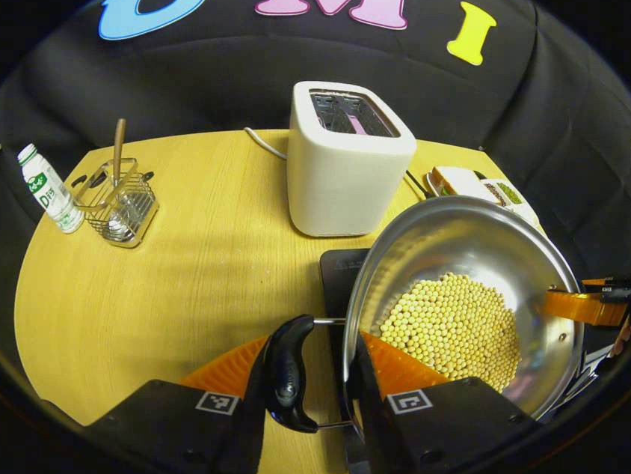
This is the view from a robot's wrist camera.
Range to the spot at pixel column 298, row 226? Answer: 29.9 centimeters or so.
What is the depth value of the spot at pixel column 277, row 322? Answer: 24.1 centimeters or so.
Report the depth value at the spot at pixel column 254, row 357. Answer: I'd say 10.3 centimeters.
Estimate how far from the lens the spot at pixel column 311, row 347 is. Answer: 22.3 centimeters or so.
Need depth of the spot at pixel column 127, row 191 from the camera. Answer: The depth is 24.3 centimeters.
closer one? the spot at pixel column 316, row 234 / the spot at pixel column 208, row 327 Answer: Going with the spot at pixel column 208, row 327.
